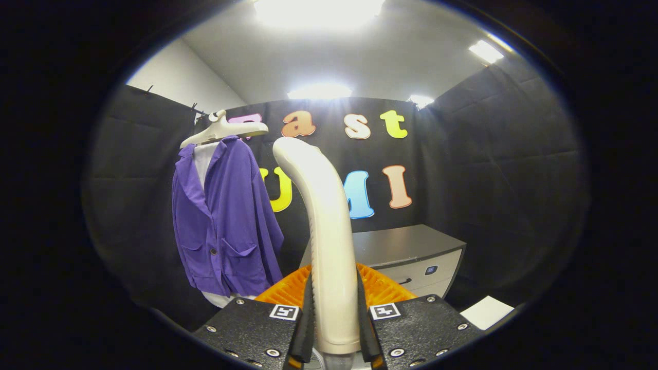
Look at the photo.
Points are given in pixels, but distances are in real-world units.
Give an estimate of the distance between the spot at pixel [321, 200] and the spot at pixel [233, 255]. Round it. Approx. 42cm
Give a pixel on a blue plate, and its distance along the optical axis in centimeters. I don't see the blue plate anywhere in the frame.
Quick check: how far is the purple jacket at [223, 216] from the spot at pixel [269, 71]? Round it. Approx. 303cm
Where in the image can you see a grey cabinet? [406, 249]
